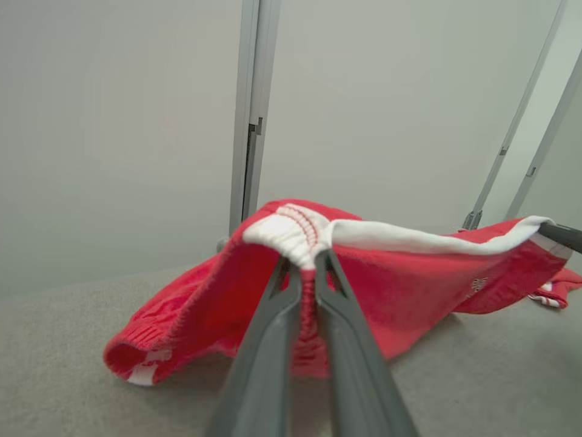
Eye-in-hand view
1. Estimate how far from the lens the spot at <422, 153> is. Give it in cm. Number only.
90.2
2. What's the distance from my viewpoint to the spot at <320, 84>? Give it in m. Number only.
0.646
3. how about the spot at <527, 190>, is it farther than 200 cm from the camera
no
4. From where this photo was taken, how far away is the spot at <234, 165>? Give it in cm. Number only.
62.1
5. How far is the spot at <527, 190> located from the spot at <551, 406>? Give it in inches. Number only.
40.8
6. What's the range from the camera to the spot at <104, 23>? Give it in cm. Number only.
43.2
